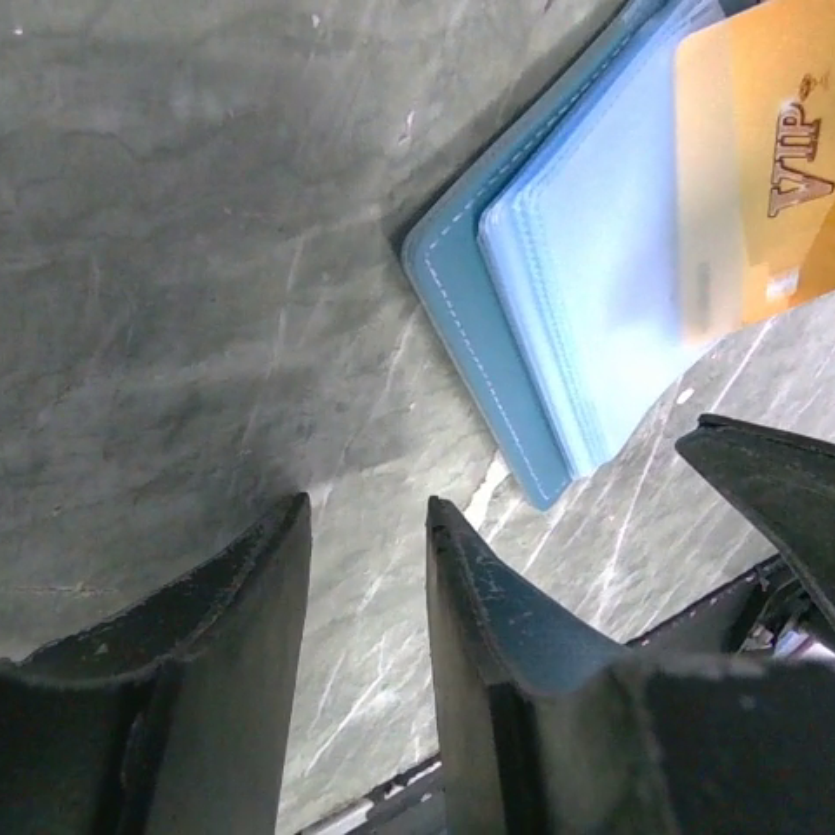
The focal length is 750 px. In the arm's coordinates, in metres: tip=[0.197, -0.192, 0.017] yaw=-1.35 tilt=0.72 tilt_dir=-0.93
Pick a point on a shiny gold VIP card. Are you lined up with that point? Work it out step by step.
Shiny gold VIP card: at (801, 77)
Going straight down, the gripper lands at: (337, 484)
Offset right in the picture ≈ 0.092 m
Offset up in the picture ≈ 0.073 m
Picture right, in the arm's axes = (cos(yaw), sin(yaw)) = (cos(-1.35), sin(-1.35)) = (0.219, -0.976)
Picture up, in the arm's axes = (-sin(yaw), cos(yaw)) = (0.976, 0.219)
Move = offset right × picture right + offset up × picture up = 0.092 × (0.219, -0.976) + 0.073 × (0.976, 0.219) = (0.091, -0.074) m
Target = tip + move = (0.197, -0.192) + (0.091, -0.074) = (0.288, -0.266) m
Length of the move = √(0.091² + (-0.074)²) = 0.117 m
Lined up (within 0.02 m)? 0.117 ≥ 0.02, so no
